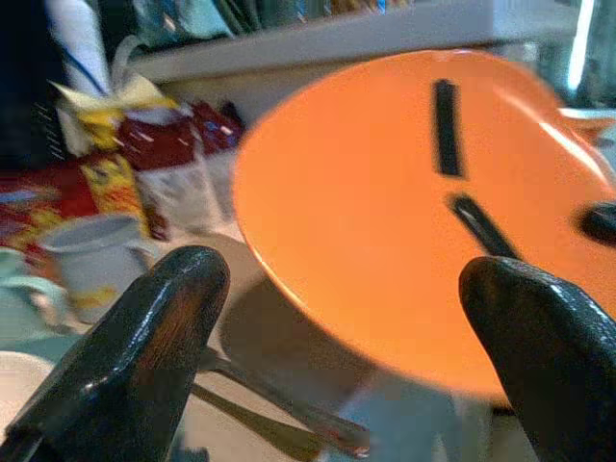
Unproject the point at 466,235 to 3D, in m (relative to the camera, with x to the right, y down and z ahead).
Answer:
(0.088, 0.003, 0.220)

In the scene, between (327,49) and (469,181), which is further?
(327,49)

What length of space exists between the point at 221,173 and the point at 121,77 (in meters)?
0.286

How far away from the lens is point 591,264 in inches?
8.53

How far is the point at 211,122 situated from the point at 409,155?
35.1cm

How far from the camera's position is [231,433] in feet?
0.732

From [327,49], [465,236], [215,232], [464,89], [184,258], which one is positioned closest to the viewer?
[184,258]

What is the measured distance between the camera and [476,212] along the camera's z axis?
0.767 feet

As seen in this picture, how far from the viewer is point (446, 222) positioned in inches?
8.78

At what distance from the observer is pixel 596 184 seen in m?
0.245

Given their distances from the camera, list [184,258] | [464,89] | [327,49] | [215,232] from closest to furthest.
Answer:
[184,258] → [464,89] → [327,49] → [215,232]

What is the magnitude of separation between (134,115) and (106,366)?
1.644 feet

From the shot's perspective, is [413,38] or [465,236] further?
[413,38]

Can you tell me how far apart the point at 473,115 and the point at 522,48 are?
13.7cm

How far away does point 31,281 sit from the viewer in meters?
0.297

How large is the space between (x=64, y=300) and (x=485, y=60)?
37.2cm

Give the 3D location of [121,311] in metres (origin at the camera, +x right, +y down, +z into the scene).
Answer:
(-0.033, 0.014, 0.068)

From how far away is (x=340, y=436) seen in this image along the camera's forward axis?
0.220m

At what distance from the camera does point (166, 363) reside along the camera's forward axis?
0.230 ft

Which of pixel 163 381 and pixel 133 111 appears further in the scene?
pixel 133 111

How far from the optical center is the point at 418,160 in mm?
246

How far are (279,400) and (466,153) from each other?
198mm

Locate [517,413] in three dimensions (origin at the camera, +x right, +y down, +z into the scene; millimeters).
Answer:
(42, 37, 78)
